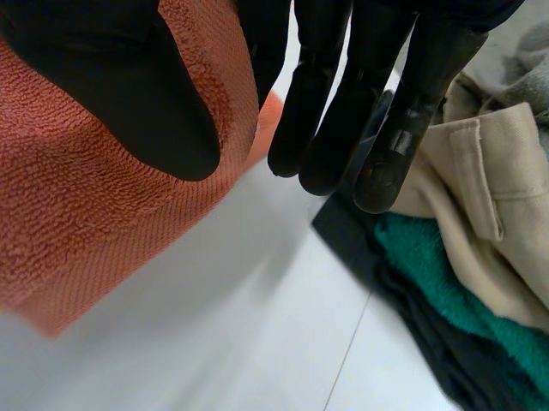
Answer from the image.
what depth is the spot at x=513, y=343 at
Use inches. 7.2 inches
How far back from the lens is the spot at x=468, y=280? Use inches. 6.7 inches
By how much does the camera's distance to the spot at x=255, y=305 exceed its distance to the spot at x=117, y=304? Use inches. 1.6 inches
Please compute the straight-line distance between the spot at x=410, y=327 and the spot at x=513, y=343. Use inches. 2.6 inches
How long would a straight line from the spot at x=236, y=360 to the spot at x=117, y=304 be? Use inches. 2.3 inches
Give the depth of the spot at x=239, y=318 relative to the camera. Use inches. 6.5 inches
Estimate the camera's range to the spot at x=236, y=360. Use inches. 6.1 inches
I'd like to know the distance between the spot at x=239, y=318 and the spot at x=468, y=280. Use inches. 4.6 inches
